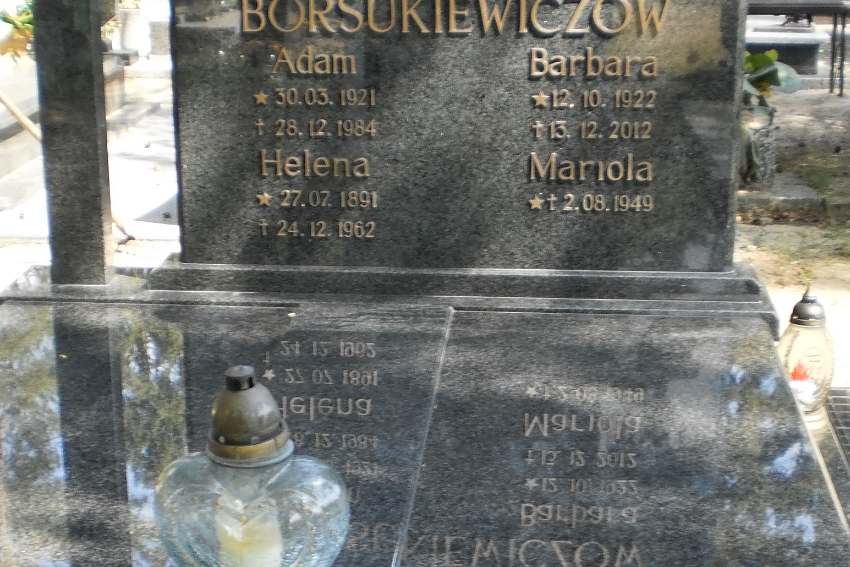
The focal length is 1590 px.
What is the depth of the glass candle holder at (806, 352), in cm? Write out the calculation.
Edge pixels: (796, 304), (819, 410)
Real span ≈ 21.8 cm
Apparent span = √((819 − 796)² + (410 − 304)²) = 108 px
Depth = focal length × real span ÷ apparent span = 1590 × 21.8 ÷ 108 = 320.9 cm
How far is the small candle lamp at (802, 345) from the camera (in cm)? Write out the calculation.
Edge pixels: (796, 304), (819, 410)
Real span ≈ 21.8 cm
Apparent span = √((819 − 796)² + (410 − 304)²) = 108 px
Depth = focal length × real span ÷ apparent span = 1590 × 21.8 ÷ 108 = 320.9 cm
